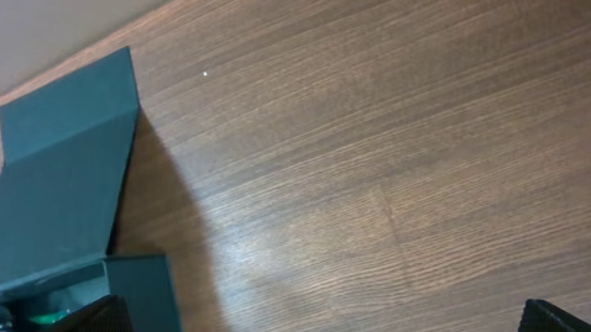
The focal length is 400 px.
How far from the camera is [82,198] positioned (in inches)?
15.87

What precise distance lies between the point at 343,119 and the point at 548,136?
17.6cm

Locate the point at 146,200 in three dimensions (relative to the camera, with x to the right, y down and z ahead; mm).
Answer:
(-156, 37, 435)

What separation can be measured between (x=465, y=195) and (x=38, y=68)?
1.682 ft

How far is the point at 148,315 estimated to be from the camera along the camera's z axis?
372mm

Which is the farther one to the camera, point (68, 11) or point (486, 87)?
point (68, 11)

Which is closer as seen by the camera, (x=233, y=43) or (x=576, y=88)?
(x=576, y=88)

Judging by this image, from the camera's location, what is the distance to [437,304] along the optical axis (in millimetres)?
324

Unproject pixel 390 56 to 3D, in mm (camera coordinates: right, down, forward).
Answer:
(89, -103, 370)

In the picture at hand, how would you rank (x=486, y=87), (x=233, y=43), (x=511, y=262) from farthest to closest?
(x=233, y=43) → (x=486, y=87) → (x=511, y=262)

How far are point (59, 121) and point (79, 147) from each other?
59 millimetres

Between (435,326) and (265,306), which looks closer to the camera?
(435,326)

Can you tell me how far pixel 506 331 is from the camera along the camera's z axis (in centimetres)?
30.3

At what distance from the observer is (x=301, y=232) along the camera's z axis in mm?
373

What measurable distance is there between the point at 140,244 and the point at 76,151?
0.431 feet

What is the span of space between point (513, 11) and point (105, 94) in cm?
43.4

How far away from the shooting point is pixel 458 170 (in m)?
0.334

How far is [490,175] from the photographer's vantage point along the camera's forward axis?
325mm

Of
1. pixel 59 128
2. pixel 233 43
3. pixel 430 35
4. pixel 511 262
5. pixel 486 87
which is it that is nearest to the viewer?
pixel 511 262

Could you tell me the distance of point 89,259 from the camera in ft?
1.138

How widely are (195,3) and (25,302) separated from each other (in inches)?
14.91

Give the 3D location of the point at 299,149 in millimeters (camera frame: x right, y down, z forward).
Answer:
(5, -15, 386)

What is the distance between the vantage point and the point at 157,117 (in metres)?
0.447
